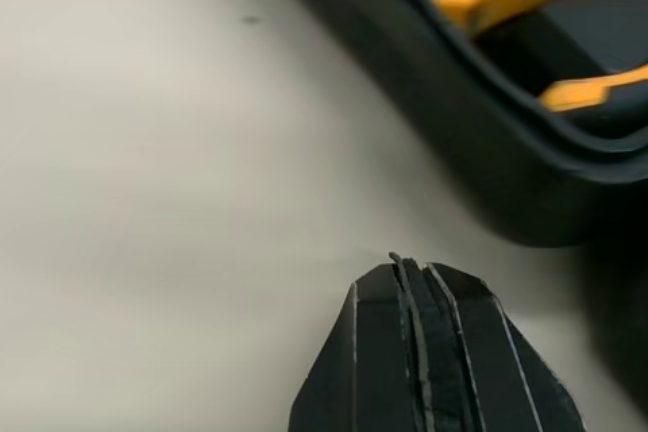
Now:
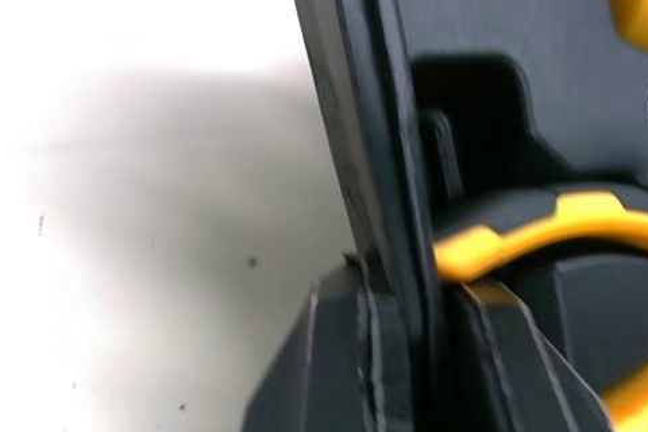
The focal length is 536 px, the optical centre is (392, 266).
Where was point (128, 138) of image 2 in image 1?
out of view
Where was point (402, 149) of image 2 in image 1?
moved
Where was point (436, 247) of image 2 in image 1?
moved
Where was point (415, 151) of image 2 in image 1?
moved
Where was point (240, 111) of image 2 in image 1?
out of view
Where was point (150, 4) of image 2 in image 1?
out of view
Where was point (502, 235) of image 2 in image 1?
moved
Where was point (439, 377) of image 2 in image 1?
moved
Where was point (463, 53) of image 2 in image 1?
out of view
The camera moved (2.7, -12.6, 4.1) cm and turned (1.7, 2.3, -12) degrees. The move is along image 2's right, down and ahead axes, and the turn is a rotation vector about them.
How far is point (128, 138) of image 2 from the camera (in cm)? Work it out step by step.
In image 1: out of view, so can't triangulate
Estimated depth ≈ 14.2 cm
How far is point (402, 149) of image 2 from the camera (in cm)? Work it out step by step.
In image 1: it moved, so can't triangulate
Estimated depth ≈ 7.0 cm
